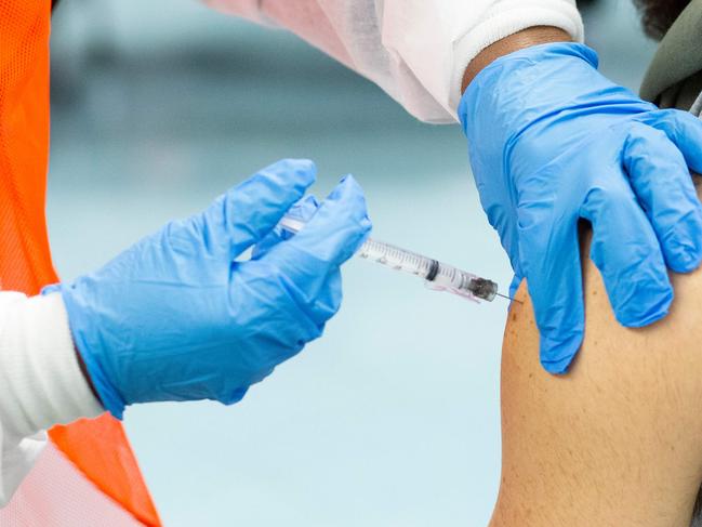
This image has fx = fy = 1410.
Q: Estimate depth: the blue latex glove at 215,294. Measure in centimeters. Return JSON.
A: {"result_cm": 52.0}
